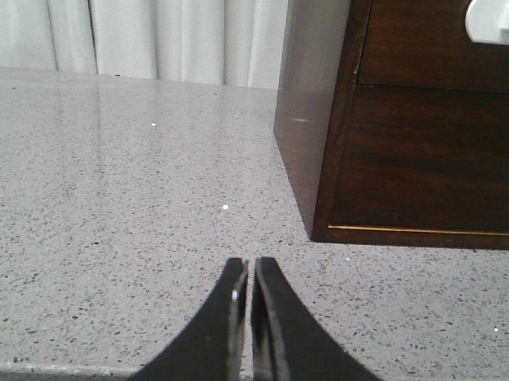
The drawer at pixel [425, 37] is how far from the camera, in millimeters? Around 235 millimeters.
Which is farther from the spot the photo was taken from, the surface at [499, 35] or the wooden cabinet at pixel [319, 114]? It would be the wooden cabinet at pixel [319, 114].
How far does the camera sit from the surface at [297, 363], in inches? Depth: 2.7 inches.
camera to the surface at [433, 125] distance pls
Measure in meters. I'd estimate 0.260 meters.
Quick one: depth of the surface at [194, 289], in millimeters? Somewhere near 242 millimeters.
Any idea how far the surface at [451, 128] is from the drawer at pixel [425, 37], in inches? Somewhere around 2.4 inches.
